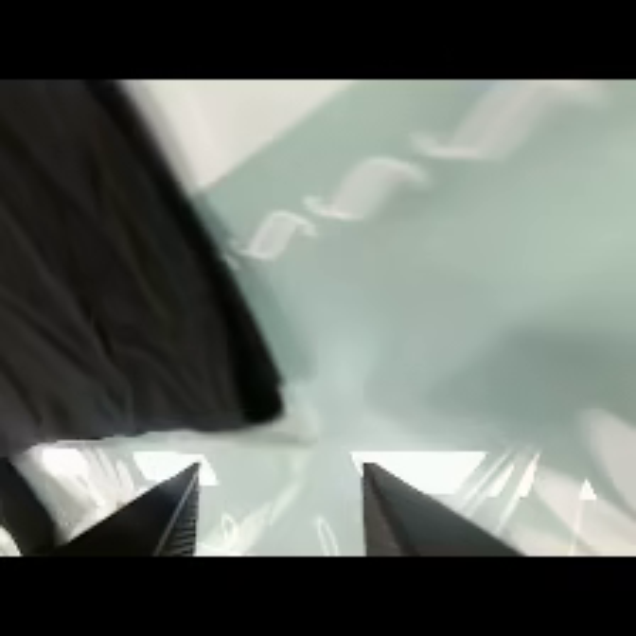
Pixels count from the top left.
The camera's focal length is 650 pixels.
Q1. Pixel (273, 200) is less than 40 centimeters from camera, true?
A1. Yes

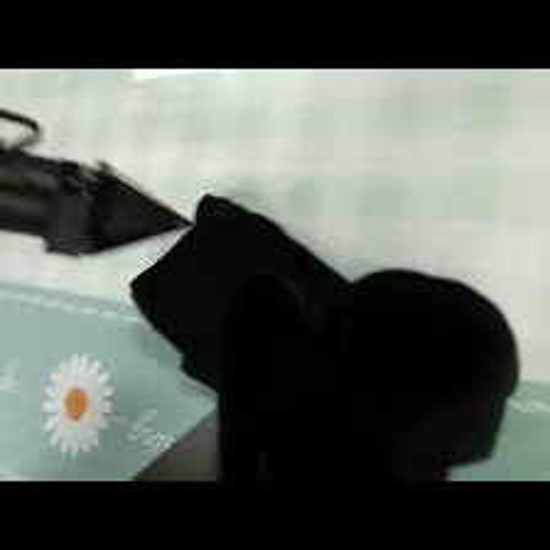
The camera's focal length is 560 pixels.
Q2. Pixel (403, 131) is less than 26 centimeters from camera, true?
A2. No

